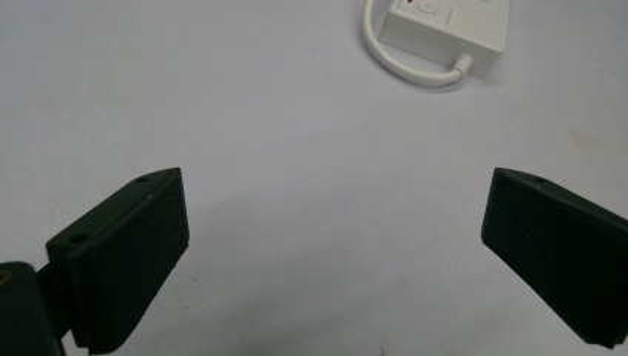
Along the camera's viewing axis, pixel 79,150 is 15.3 centimeters out.
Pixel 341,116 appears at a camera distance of 19.2 centimeters.
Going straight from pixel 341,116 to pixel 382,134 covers 2.7 centimeters.
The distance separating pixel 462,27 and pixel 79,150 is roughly 25.0 centimeters.
